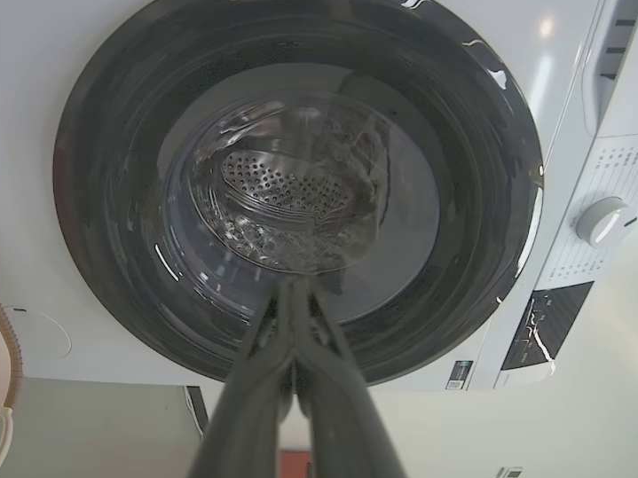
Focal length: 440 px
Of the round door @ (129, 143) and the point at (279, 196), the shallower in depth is the round door @ (129, 143).
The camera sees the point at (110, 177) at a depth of 16.2 inches.
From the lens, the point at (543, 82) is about 15.4 inches away.
